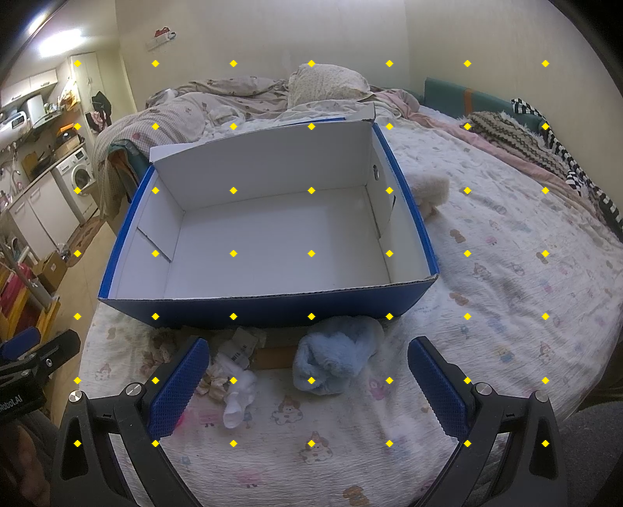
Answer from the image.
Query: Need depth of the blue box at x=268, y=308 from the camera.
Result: 19.7cm
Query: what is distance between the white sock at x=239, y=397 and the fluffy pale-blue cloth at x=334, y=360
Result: 10.1cm
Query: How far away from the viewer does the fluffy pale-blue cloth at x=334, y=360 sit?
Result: 17.9cm
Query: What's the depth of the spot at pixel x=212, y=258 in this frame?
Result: 33.4cm
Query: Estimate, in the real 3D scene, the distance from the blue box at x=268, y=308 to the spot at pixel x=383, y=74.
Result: 194.6cm
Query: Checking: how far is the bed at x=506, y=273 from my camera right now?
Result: 26.5cm
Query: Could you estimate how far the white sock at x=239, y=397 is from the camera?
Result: 19.7cm
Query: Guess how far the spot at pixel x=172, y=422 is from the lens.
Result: 6.4cm
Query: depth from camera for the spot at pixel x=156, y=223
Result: 30.2cm
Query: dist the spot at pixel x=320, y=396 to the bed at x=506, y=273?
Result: 30.7cm
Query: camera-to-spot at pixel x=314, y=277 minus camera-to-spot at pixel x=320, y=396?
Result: 8.8cm
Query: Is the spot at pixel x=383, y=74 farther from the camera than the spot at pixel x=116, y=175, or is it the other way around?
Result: the spot at pixel x=383, y=74
